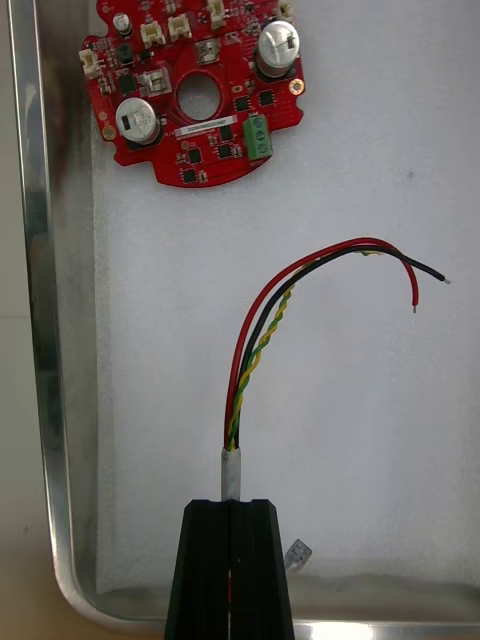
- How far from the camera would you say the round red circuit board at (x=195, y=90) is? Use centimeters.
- Depth: 17.2 centimeters.
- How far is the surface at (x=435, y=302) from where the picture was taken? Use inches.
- Approximately 7.6 inches.
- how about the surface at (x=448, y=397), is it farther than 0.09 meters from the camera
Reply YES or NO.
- YES
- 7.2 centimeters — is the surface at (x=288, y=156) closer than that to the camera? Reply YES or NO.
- NO
